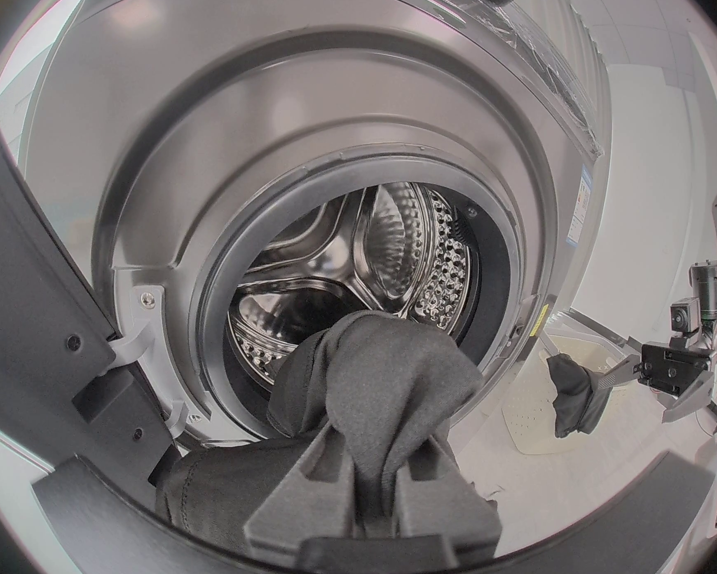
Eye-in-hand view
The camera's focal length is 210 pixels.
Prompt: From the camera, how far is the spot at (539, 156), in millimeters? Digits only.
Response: 138

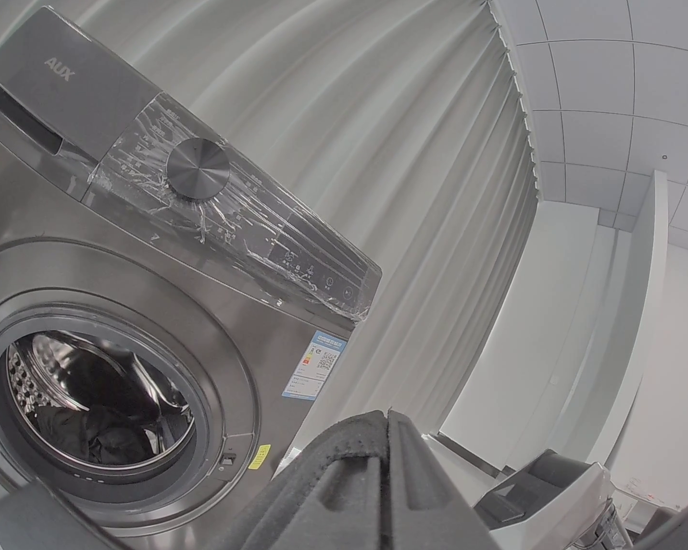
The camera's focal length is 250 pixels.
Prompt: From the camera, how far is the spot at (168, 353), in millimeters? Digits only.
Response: 239

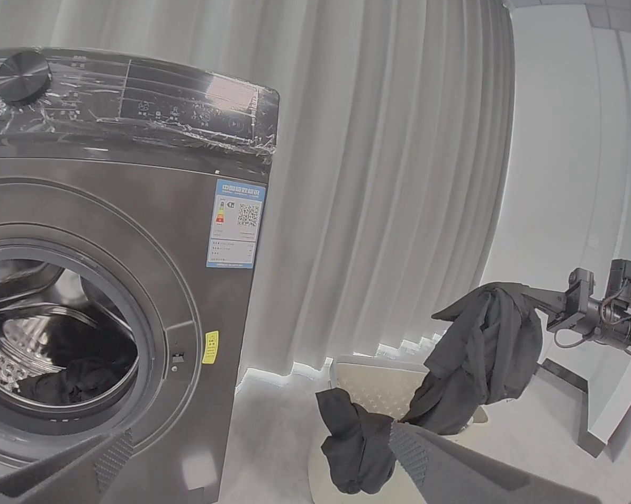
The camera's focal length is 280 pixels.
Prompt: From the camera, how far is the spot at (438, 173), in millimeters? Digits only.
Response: 1377

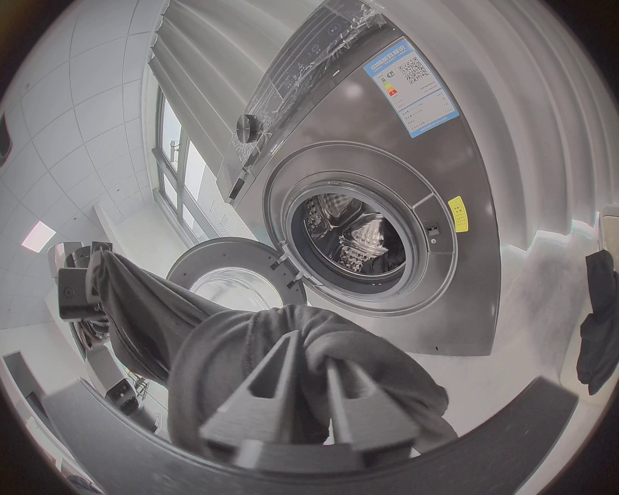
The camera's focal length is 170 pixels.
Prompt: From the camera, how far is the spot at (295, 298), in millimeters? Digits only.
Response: 501

